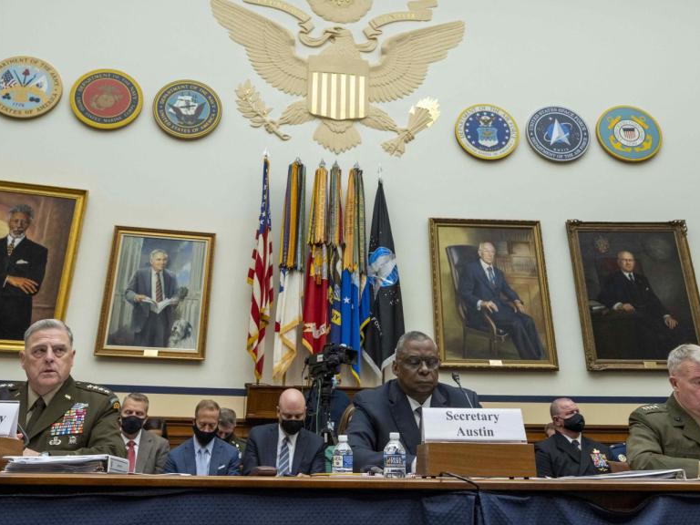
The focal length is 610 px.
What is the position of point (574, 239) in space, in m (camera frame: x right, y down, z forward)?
(2.44, -0.25, 6.69)

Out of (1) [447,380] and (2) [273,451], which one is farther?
(1) [447,380]

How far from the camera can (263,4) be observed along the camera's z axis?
7.41m

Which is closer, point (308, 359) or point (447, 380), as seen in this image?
point (308, 359)

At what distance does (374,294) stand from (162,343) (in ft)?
6.99

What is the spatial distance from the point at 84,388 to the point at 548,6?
739cm

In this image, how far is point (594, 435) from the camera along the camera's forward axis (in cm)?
594

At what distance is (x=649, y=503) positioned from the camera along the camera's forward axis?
1.93m

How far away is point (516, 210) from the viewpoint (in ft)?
22.5

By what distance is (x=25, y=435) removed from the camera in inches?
105

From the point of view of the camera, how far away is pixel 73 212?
20.1 feet

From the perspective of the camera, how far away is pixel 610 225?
6791mm

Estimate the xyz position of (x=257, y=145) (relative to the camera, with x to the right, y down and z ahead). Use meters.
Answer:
(-1.02, -1.30, 6.79)

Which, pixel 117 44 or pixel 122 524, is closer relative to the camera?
pixel 122 524

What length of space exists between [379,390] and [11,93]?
5.41m

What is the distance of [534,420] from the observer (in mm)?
5998

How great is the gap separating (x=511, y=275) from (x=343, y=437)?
4303 millimetres

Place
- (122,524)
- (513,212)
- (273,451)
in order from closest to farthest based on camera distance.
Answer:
(122,524)
(273,451)
(513,212)

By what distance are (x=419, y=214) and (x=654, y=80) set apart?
357cm

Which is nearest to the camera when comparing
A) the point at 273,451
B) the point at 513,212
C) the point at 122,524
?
the point at 122,524

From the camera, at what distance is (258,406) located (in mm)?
5650

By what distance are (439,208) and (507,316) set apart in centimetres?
139

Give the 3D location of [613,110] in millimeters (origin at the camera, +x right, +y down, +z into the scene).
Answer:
(3158, -1816, 7368)
